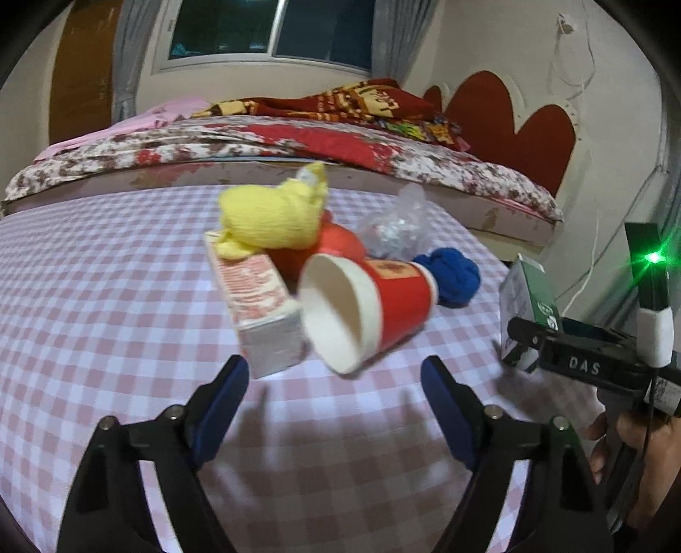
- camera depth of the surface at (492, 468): 4.4 centimetres
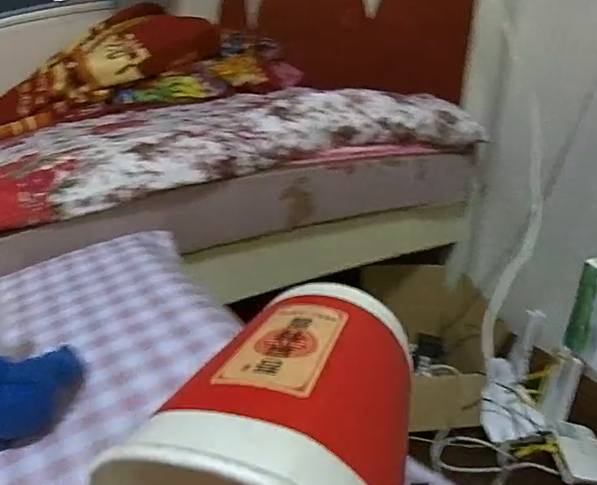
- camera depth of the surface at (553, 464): 73.3 centimetres
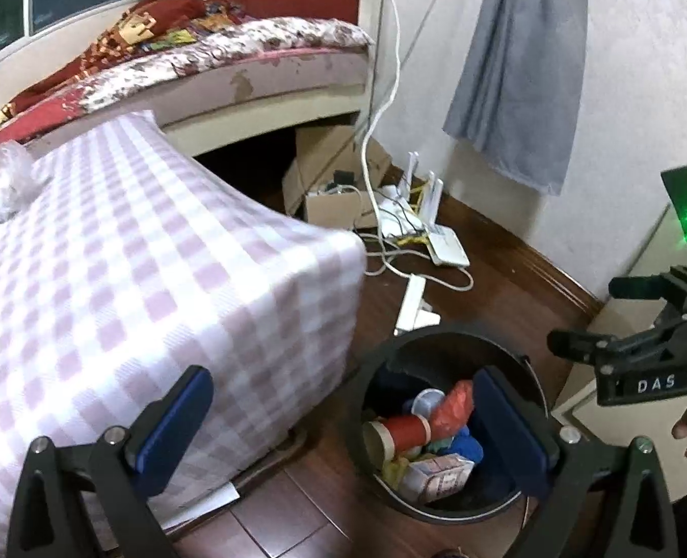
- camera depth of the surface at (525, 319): 68.2 centimetres
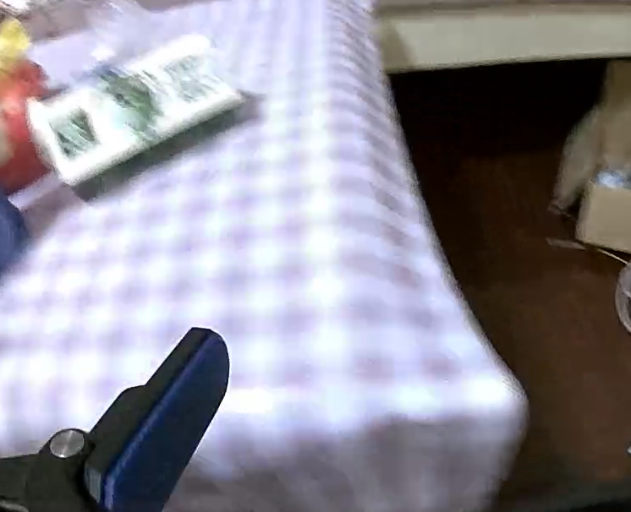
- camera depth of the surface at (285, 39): 44.1 centimetres
